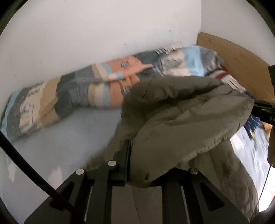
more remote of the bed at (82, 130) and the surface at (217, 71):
the surface at (217, 71)
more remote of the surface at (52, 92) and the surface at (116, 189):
the surface at (52, 92)
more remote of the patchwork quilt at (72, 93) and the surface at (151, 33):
the surface at (151, 33)
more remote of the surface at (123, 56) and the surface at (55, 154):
the surface at (123, 56)
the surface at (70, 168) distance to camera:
269 millimeters
